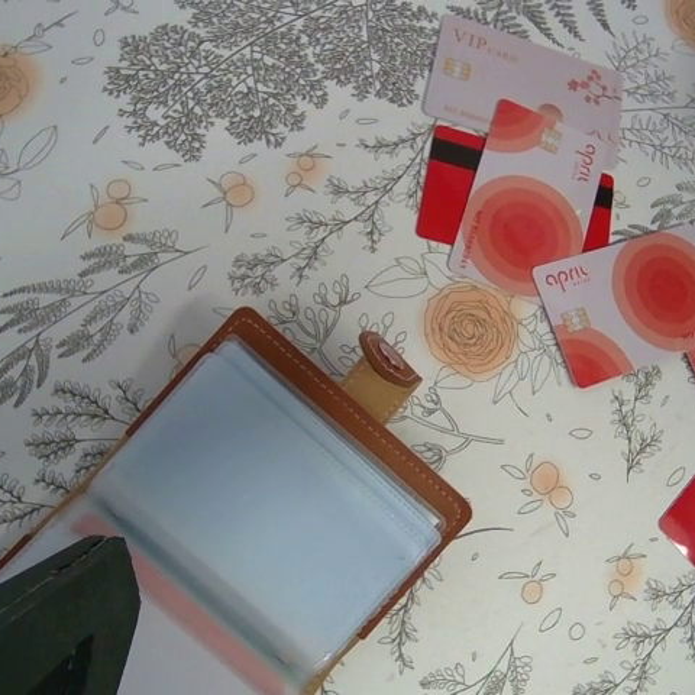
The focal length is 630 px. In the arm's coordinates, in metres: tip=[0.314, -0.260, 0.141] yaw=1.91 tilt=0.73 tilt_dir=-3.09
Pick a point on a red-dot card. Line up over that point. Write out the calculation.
Red-dot card: at (539, 170)
Spot straight below the gripper: (337, 541)
Offset right in the picture ≈ 0.087 m
Offset up in the picture ≈ 0.152 m
Picture right, in the arm's axes = (cos(yaw), sin(yaw)) = (cos(1.91), sin(1.91)) = (-0.333, 0.943)
Picture up, in the arm's axes = (-sin(yaw), cos(yaw)) = (-0.943, -0.333)
Move = offset right * picture right + offset up * picture up = 0.087 * (-0.333, 0.943) + 0.152 * (-0.943, -0.333) = (-0.172, 0.031) m
New position = tip + move = (0.314, -0.260) + (-0.172, 0.031) = (0.142, -0.229) m
Distance to move = sqrt((-0.172)^2 + 0.031^2) = 0.175 m
Lined up to begin with (within 0.02 m)? 0.175 >= 0.02, so no
